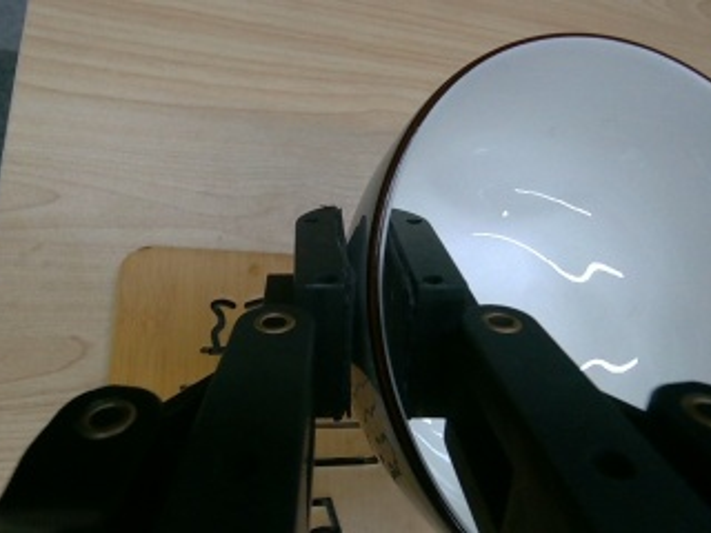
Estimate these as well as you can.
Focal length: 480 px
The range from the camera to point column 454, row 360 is 8.1 centimetres.
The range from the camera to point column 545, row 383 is 6.4 centimetres.
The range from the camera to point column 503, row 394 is 6.3 centimetres.
